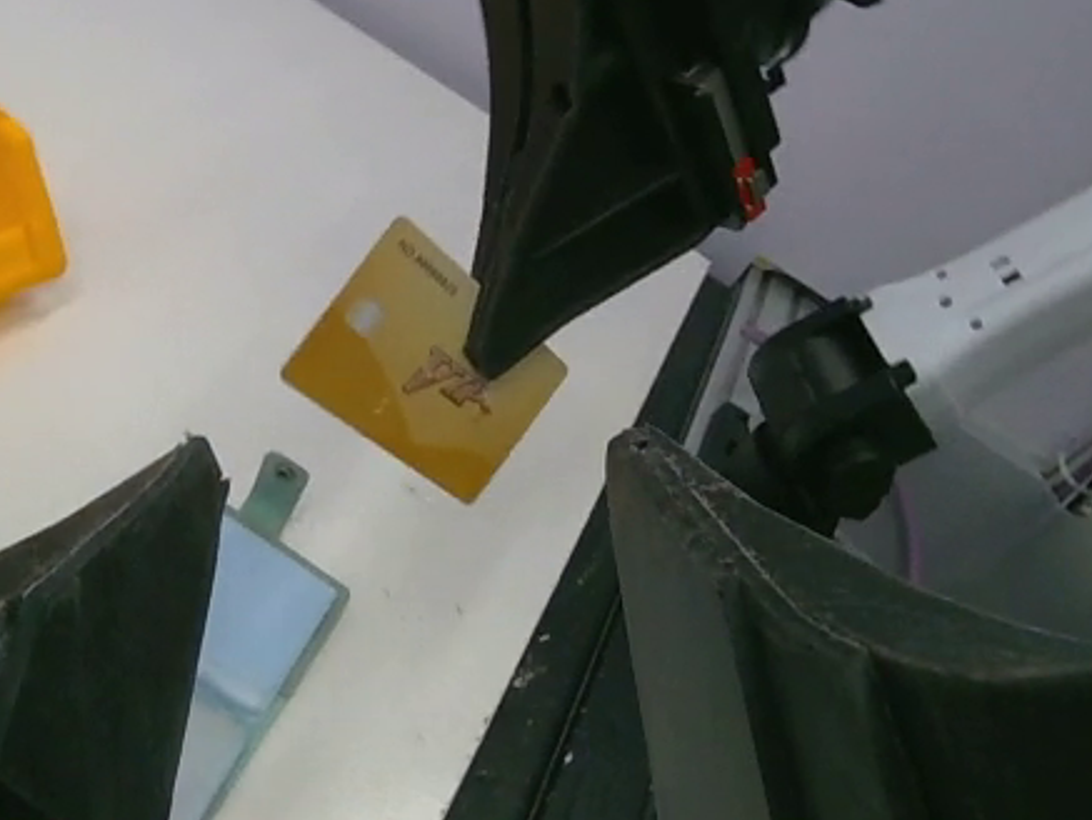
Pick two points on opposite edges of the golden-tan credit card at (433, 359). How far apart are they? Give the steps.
True span ≈ 4.7 cm
Edges: (372, 442), (471, 310)
Span in pixels = √((471 − 372)² + (442 − 310)²) = 165 px
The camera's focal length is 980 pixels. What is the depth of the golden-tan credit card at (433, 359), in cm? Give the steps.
Depth = focal length × true span / span in pixels = 980 × 4.7 / 165 = 27.9 cm
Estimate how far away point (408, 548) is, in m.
0.47
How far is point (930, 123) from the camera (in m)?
0.70
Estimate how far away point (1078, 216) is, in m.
0.45
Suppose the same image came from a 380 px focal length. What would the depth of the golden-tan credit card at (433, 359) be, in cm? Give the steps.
Depth = focal length × true span / span in pixels = 380 × 4.7 / 165 = 10.8 cm
